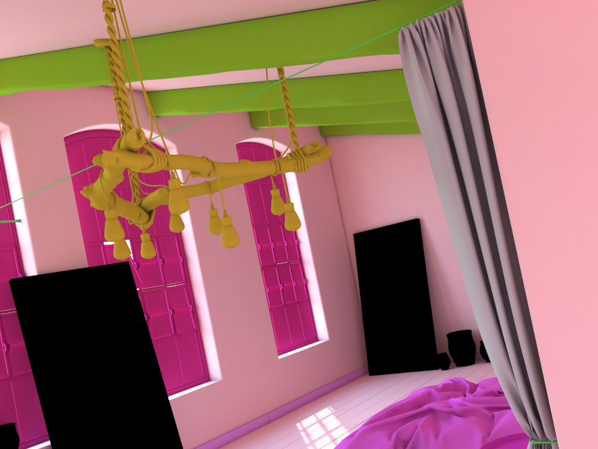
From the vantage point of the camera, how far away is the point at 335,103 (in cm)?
597

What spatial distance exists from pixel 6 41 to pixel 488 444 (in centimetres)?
434

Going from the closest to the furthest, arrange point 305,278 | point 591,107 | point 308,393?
point 591,107
point 308,393
point 305,278

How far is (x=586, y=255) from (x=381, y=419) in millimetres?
3159

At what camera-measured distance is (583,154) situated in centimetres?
256

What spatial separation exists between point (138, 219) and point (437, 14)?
2.45 metres

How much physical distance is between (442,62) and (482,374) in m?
6.03

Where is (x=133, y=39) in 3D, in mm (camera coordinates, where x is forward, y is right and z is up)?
(4539, -1151, 1283)

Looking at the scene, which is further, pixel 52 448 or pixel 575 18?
pixel 52 448

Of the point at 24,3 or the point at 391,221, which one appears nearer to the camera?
the point at 24,3

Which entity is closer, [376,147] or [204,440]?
[204,440]

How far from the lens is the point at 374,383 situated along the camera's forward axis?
29.3 feet

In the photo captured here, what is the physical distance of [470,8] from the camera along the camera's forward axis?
281cm

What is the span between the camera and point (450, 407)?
5.26m

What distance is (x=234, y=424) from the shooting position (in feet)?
24.3

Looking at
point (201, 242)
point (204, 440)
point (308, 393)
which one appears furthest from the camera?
point (308, 393)

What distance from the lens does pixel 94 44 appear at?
183 inches

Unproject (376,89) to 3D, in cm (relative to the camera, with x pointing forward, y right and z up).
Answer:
(569, 69, 120)

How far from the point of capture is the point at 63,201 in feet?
20.5

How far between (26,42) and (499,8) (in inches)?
139

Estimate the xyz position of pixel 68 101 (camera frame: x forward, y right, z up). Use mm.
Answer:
(6547, -2320, 1237)

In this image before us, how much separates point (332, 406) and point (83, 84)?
5019 mm

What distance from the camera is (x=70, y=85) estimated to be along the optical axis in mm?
5057
